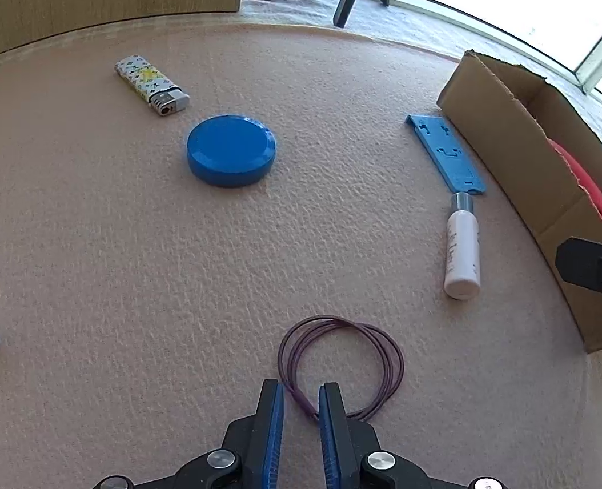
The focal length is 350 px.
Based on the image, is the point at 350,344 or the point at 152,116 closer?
the point at 350,344

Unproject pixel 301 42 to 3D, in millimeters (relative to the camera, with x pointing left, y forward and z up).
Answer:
(0, 301, 197)

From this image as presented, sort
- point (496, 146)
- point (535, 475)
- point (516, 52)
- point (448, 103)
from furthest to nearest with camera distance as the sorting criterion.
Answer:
point (516, 52)
point (448, 103)
point (496, 146)
point (535, 475)

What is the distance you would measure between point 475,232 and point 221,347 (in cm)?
15.3

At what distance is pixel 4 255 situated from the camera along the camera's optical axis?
136 millimetres

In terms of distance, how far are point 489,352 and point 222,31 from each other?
34.0 centimetres

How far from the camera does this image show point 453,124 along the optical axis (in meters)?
0.280

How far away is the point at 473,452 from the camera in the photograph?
137mm

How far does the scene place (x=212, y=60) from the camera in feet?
0.833

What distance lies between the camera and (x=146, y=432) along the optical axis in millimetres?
114

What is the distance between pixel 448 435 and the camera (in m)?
0.140

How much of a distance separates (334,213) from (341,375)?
87 millimetres

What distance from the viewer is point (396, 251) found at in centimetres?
18.9

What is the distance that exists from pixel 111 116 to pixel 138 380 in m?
0.172

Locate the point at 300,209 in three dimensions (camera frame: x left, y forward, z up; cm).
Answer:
(0.0, 18.8, 1.9)

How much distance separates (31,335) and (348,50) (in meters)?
0.345

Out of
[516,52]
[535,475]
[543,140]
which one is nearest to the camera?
[535,475]

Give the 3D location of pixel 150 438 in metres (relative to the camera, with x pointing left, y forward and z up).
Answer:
(0.060, 0.114, -0.074)

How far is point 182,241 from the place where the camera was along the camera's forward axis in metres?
0.163

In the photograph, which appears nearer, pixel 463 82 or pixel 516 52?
pixel 463 82

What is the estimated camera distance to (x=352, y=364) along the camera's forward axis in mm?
149

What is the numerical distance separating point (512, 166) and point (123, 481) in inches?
11.46

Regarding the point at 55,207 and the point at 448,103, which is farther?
the point at 448,103
